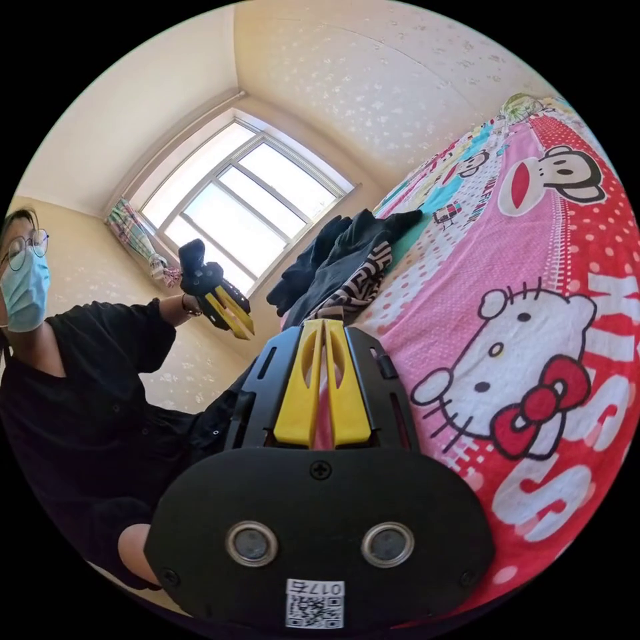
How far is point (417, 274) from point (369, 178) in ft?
7.02

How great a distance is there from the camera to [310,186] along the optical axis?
178.3 centimetres

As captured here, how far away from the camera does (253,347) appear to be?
1.74 metres

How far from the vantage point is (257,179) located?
164.1 centimetres

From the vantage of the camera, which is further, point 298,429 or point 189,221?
point 189,221

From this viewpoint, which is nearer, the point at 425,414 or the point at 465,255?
the point at 425,414

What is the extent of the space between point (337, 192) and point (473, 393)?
2323 millimetres

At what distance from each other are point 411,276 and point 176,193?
2.74 m

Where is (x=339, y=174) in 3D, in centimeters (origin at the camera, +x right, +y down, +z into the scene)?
(21.7, -159.1, 156.7)

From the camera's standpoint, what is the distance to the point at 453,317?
9.3cm

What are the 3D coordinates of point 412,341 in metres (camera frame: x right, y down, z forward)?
(0.060, 0.010, 0.110)

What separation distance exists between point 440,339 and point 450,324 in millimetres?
11

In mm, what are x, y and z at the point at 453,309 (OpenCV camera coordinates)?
(83, -11, 98)

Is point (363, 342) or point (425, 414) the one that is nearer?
point (425, 414)

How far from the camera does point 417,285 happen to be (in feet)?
0.52

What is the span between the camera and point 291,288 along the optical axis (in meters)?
0.76

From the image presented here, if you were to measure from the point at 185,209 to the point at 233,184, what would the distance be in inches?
25.06

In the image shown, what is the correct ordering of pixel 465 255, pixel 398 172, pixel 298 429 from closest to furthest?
pixel 298 429 → pixel 465 255 → pixel 398 172

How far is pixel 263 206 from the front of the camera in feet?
5.65

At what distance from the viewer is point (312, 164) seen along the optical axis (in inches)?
64.72

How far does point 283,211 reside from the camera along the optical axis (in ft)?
5.80

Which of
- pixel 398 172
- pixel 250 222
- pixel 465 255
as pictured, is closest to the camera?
pixel 465 255

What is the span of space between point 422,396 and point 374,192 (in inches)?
86.16
